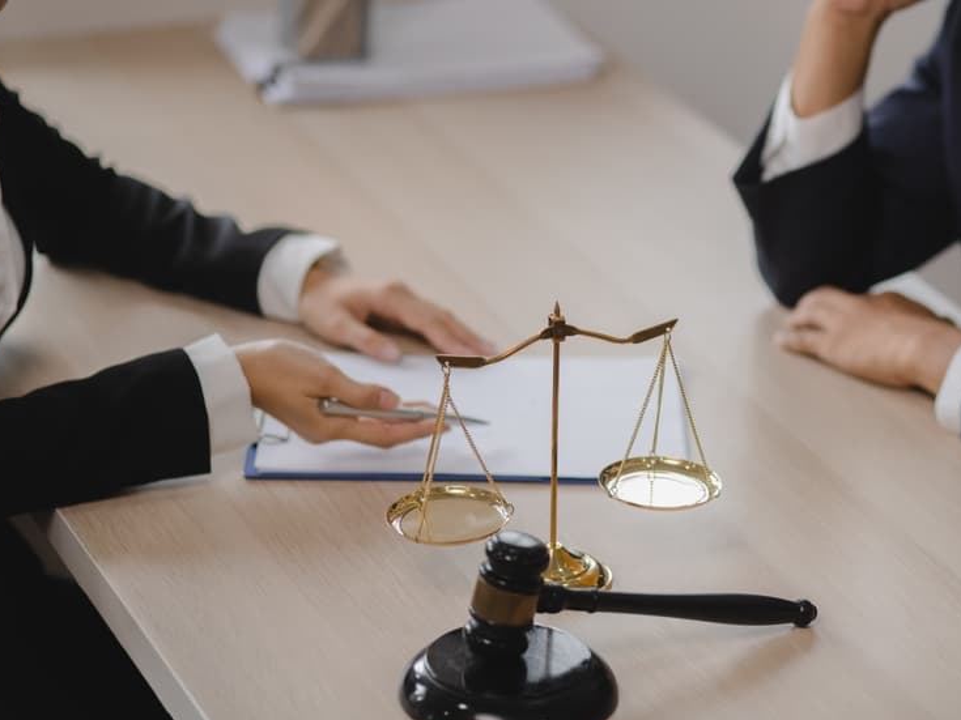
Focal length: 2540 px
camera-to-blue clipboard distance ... 1.50 meters
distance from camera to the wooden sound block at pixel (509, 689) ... 1.29 meters
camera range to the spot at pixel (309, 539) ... 1.44 meters
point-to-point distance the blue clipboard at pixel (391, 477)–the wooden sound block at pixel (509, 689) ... 0.25 meters
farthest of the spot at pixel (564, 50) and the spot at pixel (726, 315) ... the spot at pixel (564, 50)
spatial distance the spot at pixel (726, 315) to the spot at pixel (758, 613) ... 0.44 meters
